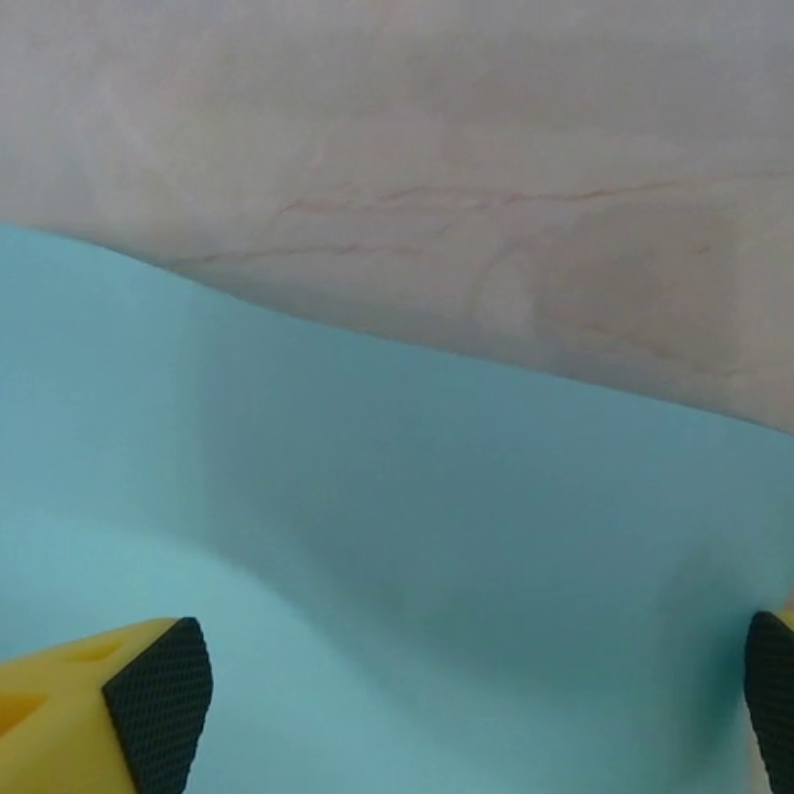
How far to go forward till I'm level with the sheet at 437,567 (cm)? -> Around 1.3cm forward.
